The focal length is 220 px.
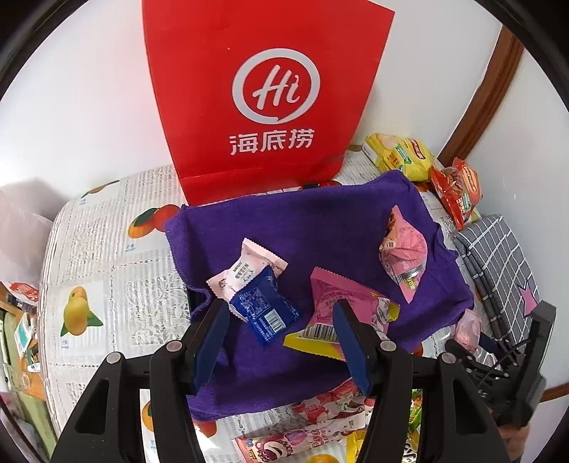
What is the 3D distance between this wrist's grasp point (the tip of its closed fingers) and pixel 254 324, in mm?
72

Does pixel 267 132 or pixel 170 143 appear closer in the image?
pixel 170 143

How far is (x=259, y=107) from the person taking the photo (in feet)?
0.585

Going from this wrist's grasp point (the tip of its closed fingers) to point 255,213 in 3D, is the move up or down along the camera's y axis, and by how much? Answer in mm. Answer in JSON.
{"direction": "up", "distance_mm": 74}

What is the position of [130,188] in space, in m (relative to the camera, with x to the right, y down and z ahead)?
(-0.244, -0.096, 0.284)

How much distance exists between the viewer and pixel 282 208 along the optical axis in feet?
0.839

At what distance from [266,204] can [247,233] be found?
0.132 feet

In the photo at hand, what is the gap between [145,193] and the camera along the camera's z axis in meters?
0.283

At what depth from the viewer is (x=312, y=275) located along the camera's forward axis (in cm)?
23.8

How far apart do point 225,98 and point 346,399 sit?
0.937ft

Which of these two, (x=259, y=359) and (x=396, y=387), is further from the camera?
(x=259, y=359)

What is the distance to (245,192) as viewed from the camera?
0.940 feet

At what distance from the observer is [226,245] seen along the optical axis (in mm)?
240

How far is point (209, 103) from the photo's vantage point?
0.160 meters

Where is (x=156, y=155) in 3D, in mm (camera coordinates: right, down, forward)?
(-204, -151, 294)

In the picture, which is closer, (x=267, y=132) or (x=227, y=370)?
(x=227, y=370)

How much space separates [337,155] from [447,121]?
436mm

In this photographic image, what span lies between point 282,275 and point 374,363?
171mm

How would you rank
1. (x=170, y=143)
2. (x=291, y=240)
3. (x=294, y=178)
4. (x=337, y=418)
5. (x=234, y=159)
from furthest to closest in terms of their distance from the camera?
(x=294, y=178)
(x=291, y=240)
(x=234, y=159)
(x=170, y=143)
(x=337, y=418)

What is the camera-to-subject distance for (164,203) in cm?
27.6

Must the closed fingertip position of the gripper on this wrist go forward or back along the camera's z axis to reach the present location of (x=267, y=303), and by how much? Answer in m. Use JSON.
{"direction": "forward", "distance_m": 0.064}

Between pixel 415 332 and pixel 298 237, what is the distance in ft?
0.579

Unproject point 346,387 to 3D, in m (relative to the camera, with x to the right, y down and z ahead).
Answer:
(0.056, 0.120, 0.154)

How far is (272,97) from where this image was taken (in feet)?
0.565

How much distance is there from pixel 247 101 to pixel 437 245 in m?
0.291

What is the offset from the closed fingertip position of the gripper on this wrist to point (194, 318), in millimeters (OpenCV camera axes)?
(-72, 24, 35)

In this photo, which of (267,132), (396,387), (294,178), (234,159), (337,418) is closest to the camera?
(396,387)
